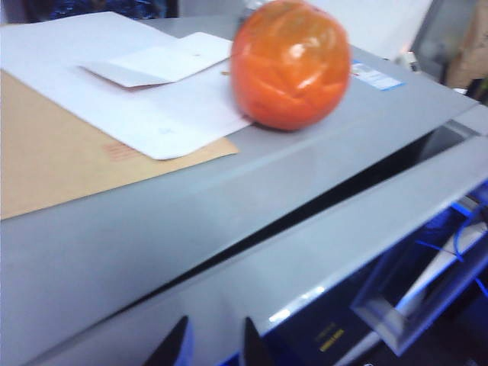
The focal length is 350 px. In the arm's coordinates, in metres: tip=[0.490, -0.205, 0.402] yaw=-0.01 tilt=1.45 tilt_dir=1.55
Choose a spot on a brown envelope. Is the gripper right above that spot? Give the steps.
Brown envelope: pixel (46, 152)
Spot straight below the gripper: (213, 354)
Offset right in the image ≈ -0.091 m
Offset up in the image ≈ 0.090 m
Image right, in the arm's axes = (cos(yaw), sin(yaw)) = (cos(-0.01), sin(-0.01)) = (1.000, -0.010)
Image up, in the arm's axes = (-sin(yaw), cos(yaw)) = (0.010, 1.000)
Move = offset right · image right + offset up · image up = -0.091 · (1.000, -0.010) + 0.090 · (0.010, 1.000) = (-0.090, 0.091) m
Target = tip + move = (0.490, -0.205) + (-0.090, 0.091) = (0.400, -0.114) m
Length of the move = √((-0.090)² + 0.091²) = 0.128 m
Lined up (within 0.02 m)? 0.128 ≥ 0.02, so no
